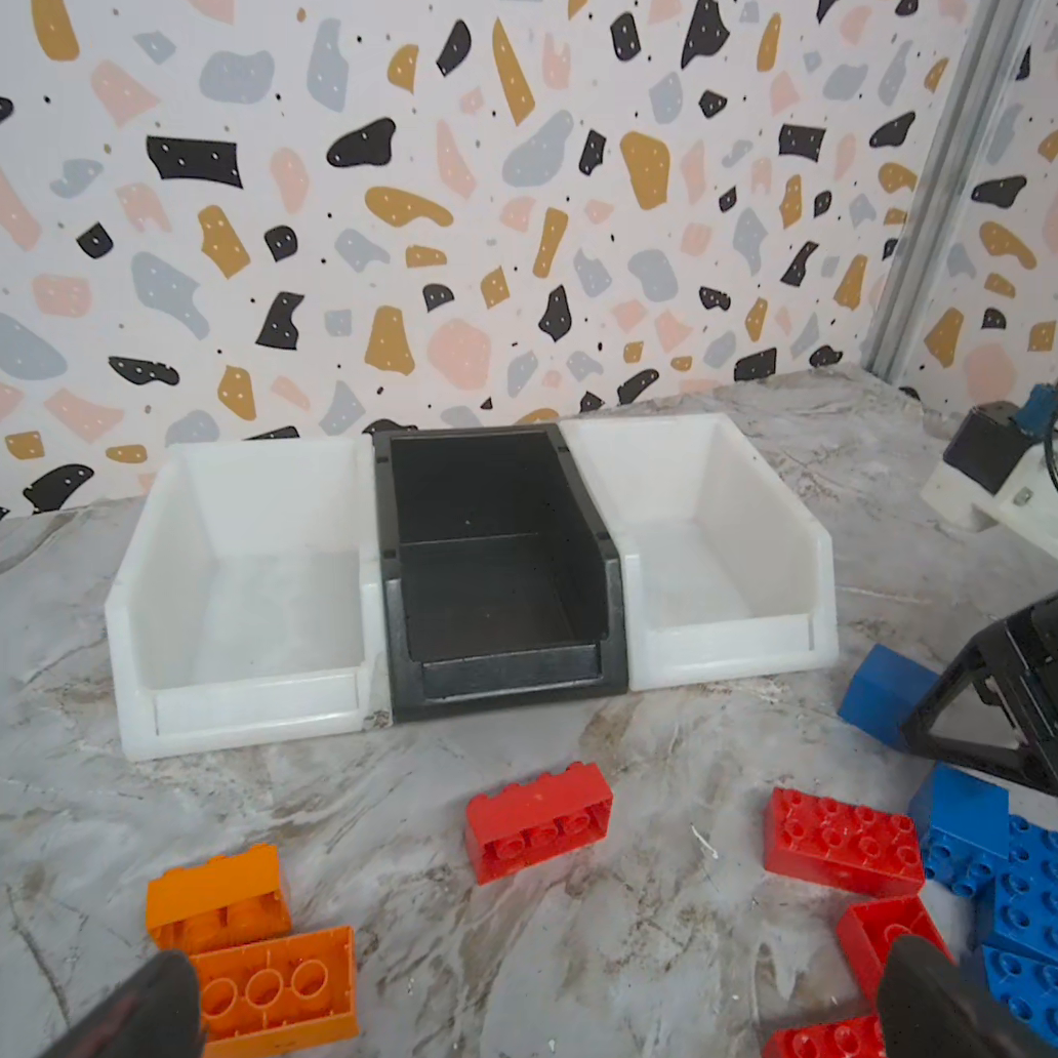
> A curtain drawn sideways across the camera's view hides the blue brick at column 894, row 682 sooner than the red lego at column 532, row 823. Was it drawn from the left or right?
right
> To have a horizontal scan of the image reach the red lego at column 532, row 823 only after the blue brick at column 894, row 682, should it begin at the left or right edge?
right
